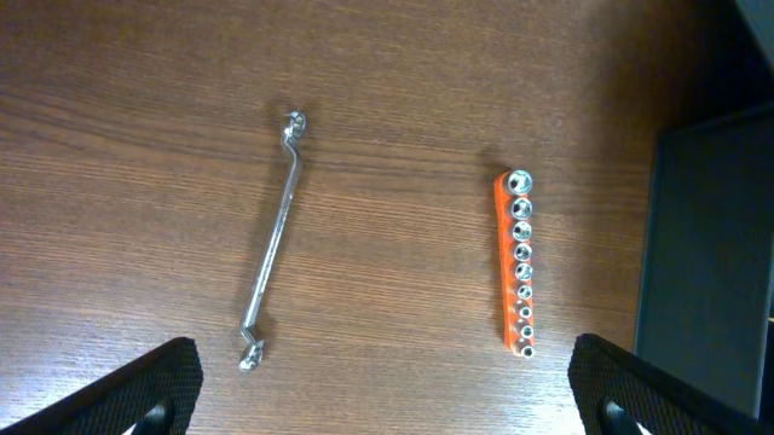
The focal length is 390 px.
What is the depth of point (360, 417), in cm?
25.9
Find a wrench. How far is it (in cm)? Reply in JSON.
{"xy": [294, 131], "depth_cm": 24.8}
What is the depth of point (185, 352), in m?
0.09
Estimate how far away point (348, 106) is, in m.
0.26
